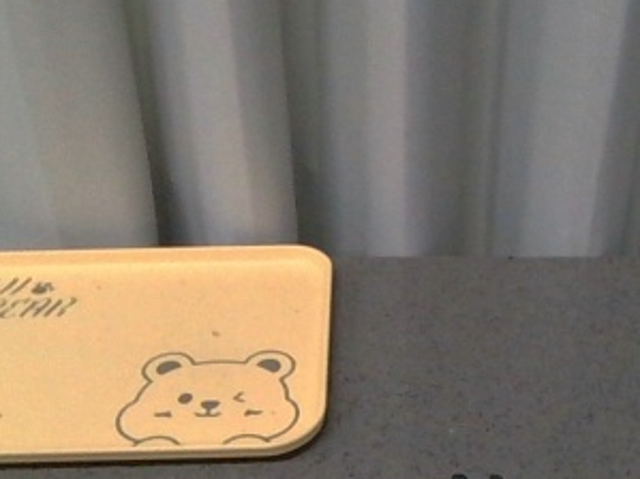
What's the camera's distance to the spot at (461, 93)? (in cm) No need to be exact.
The depth is 65 centimeters.
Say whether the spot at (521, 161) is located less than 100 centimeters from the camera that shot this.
yes
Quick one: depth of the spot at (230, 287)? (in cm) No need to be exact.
I'd estimate 64 centimeters.
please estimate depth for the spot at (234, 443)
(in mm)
The spot at (234, 443) sits about 484 millimeters away.
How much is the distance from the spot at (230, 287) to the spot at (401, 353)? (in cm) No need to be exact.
Estimated: 15 centimeters.
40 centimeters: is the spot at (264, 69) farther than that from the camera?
yes
